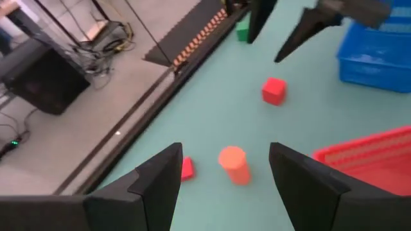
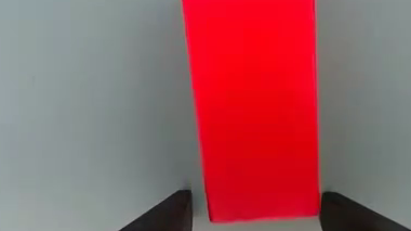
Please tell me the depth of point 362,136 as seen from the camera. 0.1 m.
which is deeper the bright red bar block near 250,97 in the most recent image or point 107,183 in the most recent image Point 107,183 in the most recent image.
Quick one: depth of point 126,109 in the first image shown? 1.8 m.
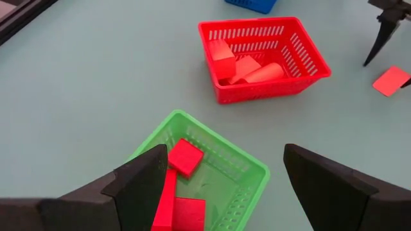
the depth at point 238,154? 0.2 m.
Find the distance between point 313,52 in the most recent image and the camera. 0.3 m.
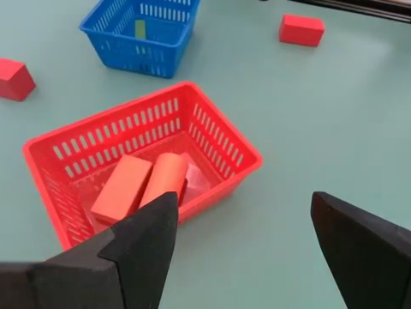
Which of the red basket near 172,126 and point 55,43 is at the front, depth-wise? The red basket near 172,126.
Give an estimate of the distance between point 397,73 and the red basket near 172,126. 0.3 m.
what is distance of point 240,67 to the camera 0.4 m.
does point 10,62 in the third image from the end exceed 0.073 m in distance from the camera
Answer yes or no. Yes.
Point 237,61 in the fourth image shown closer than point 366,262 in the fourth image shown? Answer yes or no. No.
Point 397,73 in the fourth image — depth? 0.4 m.
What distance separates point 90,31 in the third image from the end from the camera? 0.1 m.
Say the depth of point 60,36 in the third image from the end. 0.1 m.
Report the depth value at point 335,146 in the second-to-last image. 0.3 m.
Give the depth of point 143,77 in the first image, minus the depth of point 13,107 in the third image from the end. 1.9 m.
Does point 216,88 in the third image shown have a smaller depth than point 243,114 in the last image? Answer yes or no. Yes.
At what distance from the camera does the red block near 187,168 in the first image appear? 0.3 m.
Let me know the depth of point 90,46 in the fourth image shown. 0.4 m.
